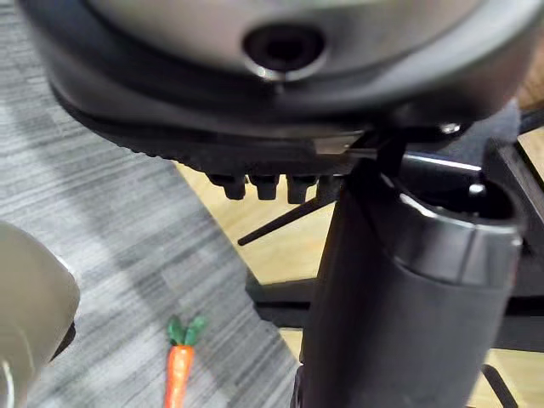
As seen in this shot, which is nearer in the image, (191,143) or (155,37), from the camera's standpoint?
(155,37)

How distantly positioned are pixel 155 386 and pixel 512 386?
1.911ft

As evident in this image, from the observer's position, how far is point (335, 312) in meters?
0.065

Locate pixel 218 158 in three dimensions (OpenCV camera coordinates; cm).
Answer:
(-1.8, -1.7, 7.1)

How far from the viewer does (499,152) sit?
14.8 cm

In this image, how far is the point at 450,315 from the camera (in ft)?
0.156

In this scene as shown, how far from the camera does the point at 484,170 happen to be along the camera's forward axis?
0.159 metres

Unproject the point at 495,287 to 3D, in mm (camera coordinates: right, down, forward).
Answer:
(39, 13, 47)

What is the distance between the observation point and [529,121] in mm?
131

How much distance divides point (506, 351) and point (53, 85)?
346 millimetres

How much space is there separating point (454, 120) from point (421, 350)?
0.156 feet

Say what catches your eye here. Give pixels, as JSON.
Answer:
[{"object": "loose carrots", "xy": [178, 379]}]

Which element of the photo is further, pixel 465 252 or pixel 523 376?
pixel 523 376

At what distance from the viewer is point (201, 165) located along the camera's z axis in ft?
0.255

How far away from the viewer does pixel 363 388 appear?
0.058 meters

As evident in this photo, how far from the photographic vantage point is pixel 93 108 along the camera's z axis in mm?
53

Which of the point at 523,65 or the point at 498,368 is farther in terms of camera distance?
the point at 498,368

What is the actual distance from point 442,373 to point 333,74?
0.204ft
